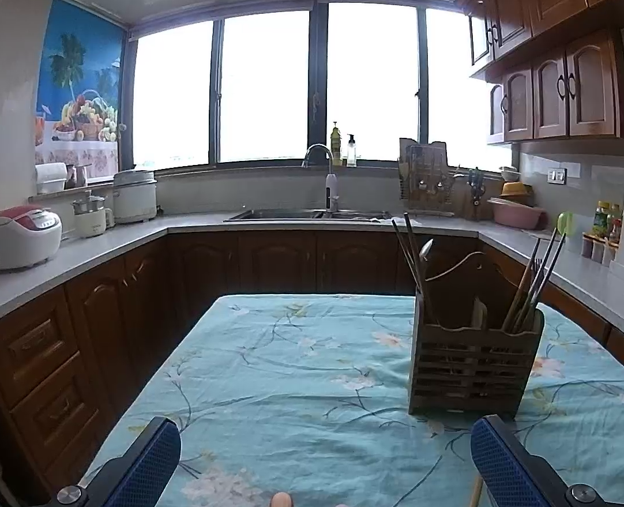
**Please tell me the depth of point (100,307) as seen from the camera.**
42.4 inches

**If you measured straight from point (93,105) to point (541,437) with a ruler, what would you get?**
91.4 inches

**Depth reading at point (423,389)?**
14.0 inches

